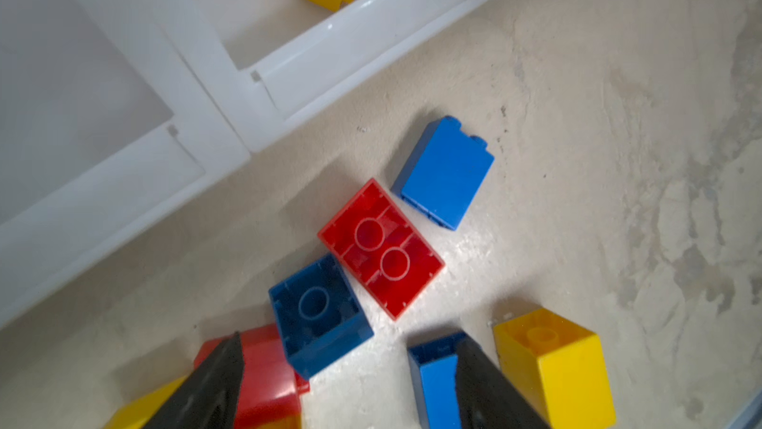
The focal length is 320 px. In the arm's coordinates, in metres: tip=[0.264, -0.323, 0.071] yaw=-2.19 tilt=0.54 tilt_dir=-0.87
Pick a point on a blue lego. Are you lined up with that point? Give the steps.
Blue lego: pixel (323, 324)
Going straight down, the gripper lands at: (334, 319)
Gap right in the picture ≈ -0.004 m
Gap up in the picture ≈ -0.003 m
Picture right, in the arm's axes = (cos(yaw), sin(yaw)) = (cos(-2.19), sin(-2.19)) = (-0.580, -0.814)
Picture up, in the arm's axes = (-sin(yaw), cos(yaw)) = (0.814, -0.580)
Move = gap right · picture right + gap up · picture up = -0.004 · (-0.580, -0.814) + (-0.003) · (0.814, -0.580) = (0.000, 0.005) m
New position = tip + move = (0.264, -0.323) + (0.000, 0.005) = (0.264, -0.318) m
Distance to move = √(0.000² + 0.005²) = 0.005 m
Lined up (within 0.02 m)? 0.005 < 0.02, so yes
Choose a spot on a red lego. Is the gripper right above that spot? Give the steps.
Red lego: pixel (370, 235)
Going straight down, the gripper lands at: (334, 319)
Gap right in the picture ≈ 0.016 m
Gap up in the picture ≈ 0.030 m
Picture right, in the arm's axes = (cos(yaw), sin(yaw)) = (cos(-2.19), sin(-2.19)) = (-0.580, -0.814)
Picture up, in the arm's axes = (-sin(yaw), cos(yaw)) = (0.814, -0.580)
Move = gap right · picture right + gap up · picture up = 0.016 · (-0.580, -0.814) + 0.030 · (0.814, -0.580) = (0.015, -0.030) m
New position = tip + move = (0.264, -0.323) + (0.015, -0.030) = (0.279, -0.353) m
Distance to move = √(0.015² + (-0.030)²) = 0.034 m
Lined up (within 0.02 m)? 0.034 ≥ 0.02, so no
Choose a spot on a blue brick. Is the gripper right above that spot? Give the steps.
Blue brick: pixel (433, 357)
Going straight down, the gripper lands at: (334, 319)
Gap right in the picture ≈ 0.050 m
Gap up in the picture ≈ -0.027 m
Picture right, in the arm's axes = (cos(yaw), sin(yaw)) = (cos(-2.19), sin(-2.19)) = (-0.580, -0.814)
Picture up, in the arm's axes = (-sin(yaw), cos(yaw)) = (0.814, -0.580)
Move = gap right · picture right + gap up · picture up = 0.050 · (-0.580, -0.814) + (-0.027) · (0.814, -0.580) = (-0.051, -0.025) m
New position = tip + move = (0.264, -0.323) + (-0.051, -0.025) = (0.213, -0.348) m
Distance to move = √((-0.051)² + (-0.025)²) = 0.057 m
Lined up (within 0.02 m)? 0.057 ≥ 0.02, so no
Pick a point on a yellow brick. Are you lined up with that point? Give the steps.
Yellow brick: pixel (550, 353)
Going straight down, the gripper lands at: (334, 319)
Gap right in the picture ≈ 0.092 m
Gap up in the picture ≈ -0.018 m
Picture right, in the arm's axes = (cos(yaw), sin(yaw)) = (cos(-2.19), sin(-2.19)) = (-0.580, -0.814)
Picture up, in the arm's axes = (-sin(yaw), cos(yaw)) = (0.814, -0.580)
Move = gap right · picture right + gap up · picture up = 0.092 · (-0.580, -0.814) + (-0.018) · (0.814, -0.580) = (-0.068, -0.064) m
New position = tip + move = (0.264, -0.323) + (-0.068, -0.064) = (0.196, -0.387) m
Distance to move = √((-0.068)² + (-0.064)²) = 0.093 m
Lined up (within 0.02 m)? 0.093 ≥ 0.02, so no
